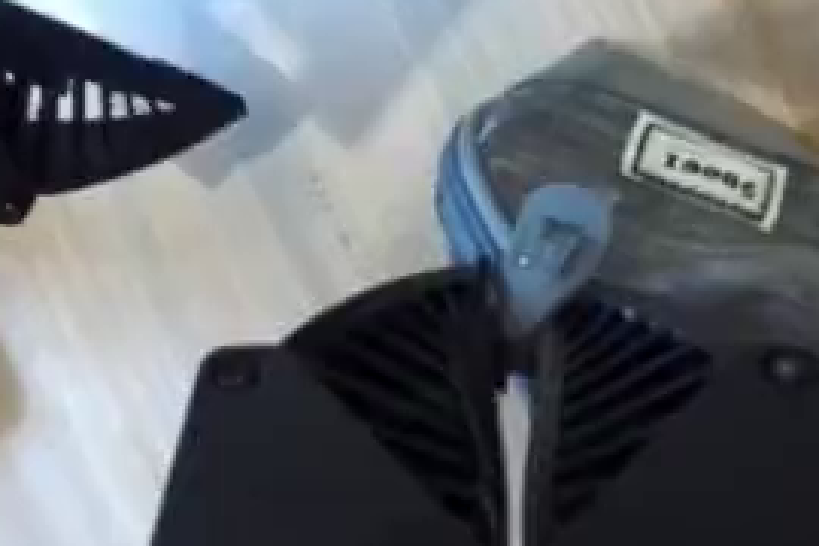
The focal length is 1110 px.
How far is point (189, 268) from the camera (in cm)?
36.2
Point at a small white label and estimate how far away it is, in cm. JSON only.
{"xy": [677, 159], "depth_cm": 24.8}
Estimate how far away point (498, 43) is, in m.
0.323
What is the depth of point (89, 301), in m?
0.375
